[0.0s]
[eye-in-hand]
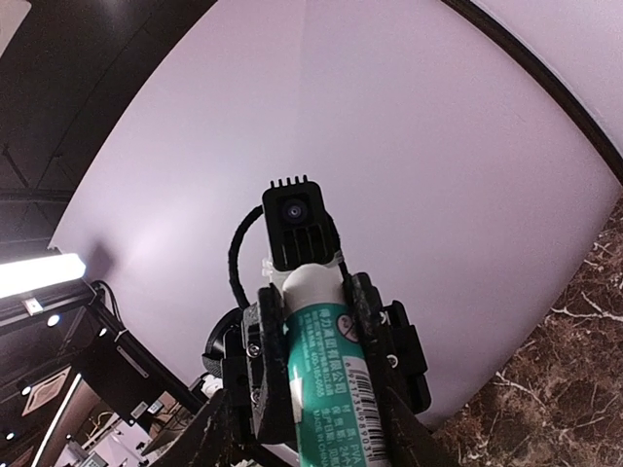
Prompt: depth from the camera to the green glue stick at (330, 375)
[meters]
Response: Approx. 0.082 m

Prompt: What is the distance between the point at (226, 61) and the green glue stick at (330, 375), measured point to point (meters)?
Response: Approx. 0.664 m

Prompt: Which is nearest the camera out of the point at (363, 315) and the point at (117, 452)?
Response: The point at (363, 315)

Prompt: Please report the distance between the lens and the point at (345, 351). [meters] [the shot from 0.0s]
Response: Approx. 0.088 m

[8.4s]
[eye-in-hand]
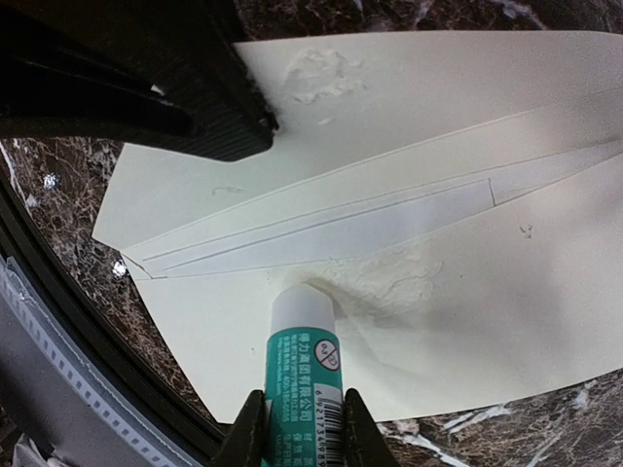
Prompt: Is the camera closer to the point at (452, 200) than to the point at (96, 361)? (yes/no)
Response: Yes

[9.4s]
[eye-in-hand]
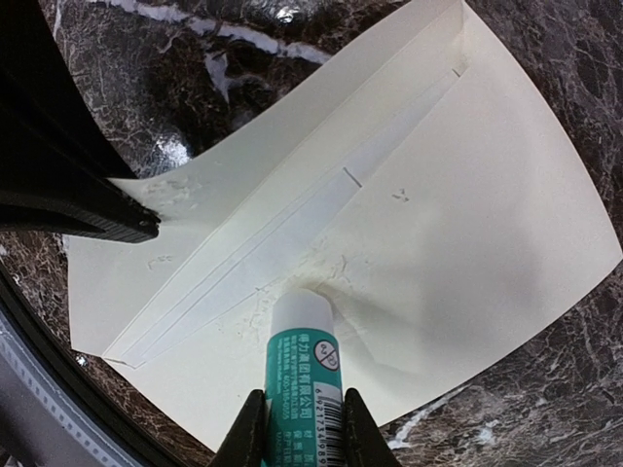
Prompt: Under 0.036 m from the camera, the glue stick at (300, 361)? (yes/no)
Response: No

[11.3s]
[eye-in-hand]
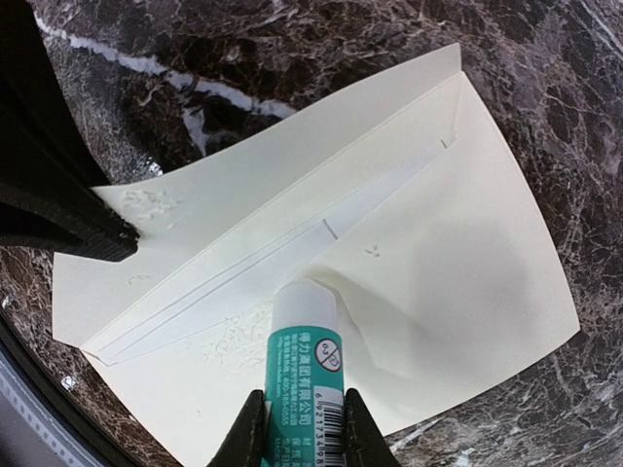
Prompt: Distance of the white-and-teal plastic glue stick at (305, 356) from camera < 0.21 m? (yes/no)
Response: Yes

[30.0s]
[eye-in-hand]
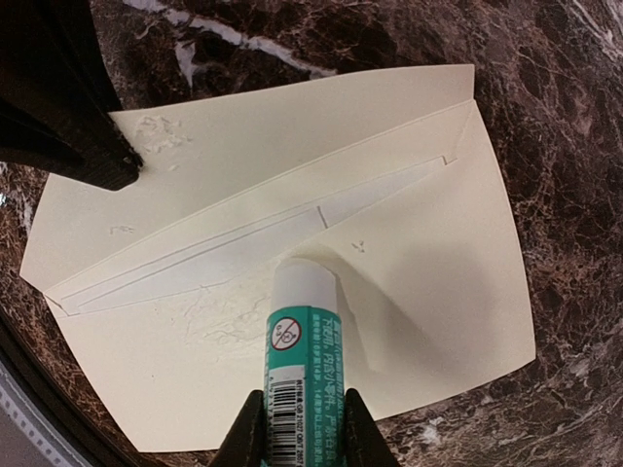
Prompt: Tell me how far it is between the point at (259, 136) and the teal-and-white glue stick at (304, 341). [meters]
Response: Approx. 0.065 m

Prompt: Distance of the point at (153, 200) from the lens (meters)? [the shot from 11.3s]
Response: Approx. 0.085 m

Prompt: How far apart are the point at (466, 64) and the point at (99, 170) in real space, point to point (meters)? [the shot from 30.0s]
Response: Approx. 0.123 m

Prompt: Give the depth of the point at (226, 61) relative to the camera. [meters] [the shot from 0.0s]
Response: Approx. 0.599 m

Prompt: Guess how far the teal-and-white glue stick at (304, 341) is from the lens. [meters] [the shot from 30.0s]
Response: Approx. 0.086 m

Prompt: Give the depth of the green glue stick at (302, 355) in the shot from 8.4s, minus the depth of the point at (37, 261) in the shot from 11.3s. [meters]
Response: -0.062 m

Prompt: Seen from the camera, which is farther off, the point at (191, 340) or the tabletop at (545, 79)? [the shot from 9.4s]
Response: The point at (191, 340)

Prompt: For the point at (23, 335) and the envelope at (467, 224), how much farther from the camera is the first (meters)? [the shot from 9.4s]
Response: Approx. 0.096 m

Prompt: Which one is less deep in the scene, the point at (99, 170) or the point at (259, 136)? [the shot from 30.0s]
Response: The point at (99, 170)

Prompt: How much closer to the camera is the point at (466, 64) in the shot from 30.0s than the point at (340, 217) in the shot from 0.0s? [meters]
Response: 0.498 m

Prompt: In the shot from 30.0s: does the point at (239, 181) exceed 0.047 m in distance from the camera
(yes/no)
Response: Yes

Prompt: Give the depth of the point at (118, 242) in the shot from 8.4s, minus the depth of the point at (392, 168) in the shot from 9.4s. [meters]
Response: 0.040 m

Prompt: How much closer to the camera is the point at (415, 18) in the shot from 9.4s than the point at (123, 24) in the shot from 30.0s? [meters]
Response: 0.025 m

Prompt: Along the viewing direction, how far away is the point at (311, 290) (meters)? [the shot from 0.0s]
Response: Approx. 0.102 m

